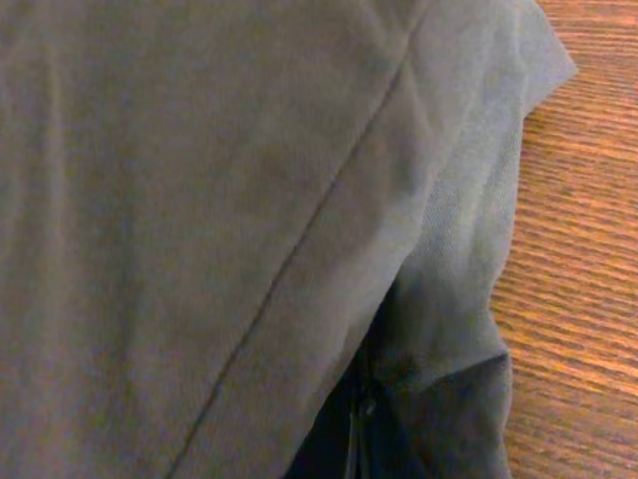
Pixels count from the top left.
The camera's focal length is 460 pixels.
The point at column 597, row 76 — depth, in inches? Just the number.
5
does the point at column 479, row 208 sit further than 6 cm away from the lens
Yep
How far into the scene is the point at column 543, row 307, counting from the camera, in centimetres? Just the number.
10
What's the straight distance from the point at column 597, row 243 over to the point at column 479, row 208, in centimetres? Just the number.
3
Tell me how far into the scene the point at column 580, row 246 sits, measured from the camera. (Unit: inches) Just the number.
4
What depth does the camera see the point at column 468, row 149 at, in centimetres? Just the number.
11
